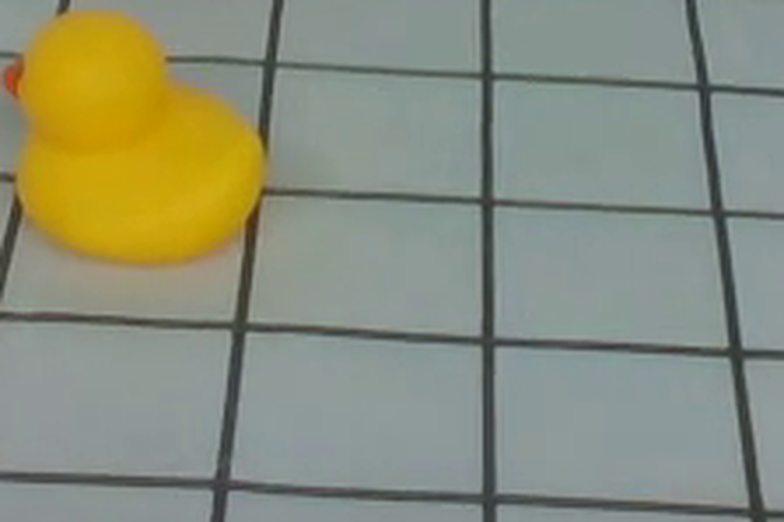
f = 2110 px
Can the hand, opened 3.1 centimetres, get around the duck?
Answer:
No.
